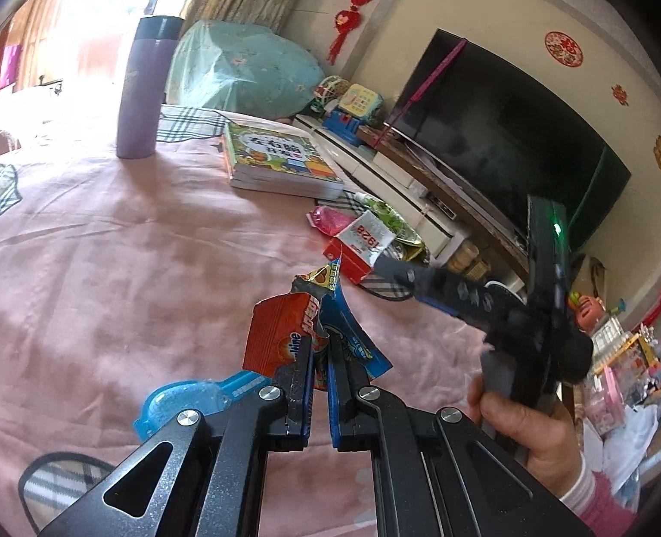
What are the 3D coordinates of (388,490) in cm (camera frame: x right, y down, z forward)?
(1.4, 5.0, 4.3)

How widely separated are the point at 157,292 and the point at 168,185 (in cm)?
14.8

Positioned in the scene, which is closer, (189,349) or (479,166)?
(189,349)

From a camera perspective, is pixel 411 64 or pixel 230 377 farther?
pixel 411 64

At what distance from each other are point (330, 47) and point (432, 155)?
43.41 inches

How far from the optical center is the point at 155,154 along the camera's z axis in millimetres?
280

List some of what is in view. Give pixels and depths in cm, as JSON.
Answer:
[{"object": "pink clip", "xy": [330, 218], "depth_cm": 31.5}, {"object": "red-and-white milk carton", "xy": [360, 246], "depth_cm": 26.6}, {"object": "television", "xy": [502, 130], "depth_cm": 96.0}, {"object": "pink cloth", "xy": [114, 251], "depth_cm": 16.6}, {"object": "purple flask", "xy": [142, 87], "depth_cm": 20.1}, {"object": "blue clip", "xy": [187, 401], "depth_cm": 11.6}]

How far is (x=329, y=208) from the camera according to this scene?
35.9cm

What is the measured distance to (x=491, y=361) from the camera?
0.451ft

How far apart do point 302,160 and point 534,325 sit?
35.8 cm

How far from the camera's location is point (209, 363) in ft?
0.503

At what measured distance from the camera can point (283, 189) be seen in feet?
1.076

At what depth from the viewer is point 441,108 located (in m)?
1.129

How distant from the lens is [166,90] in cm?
136.7

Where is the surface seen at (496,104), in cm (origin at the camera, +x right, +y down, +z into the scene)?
(82.3, -80.1, 92.3)

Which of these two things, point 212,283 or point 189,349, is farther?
point 212,283

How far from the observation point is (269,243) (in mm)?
257

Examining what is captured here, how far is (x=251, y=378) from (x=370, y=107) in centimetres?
152.9
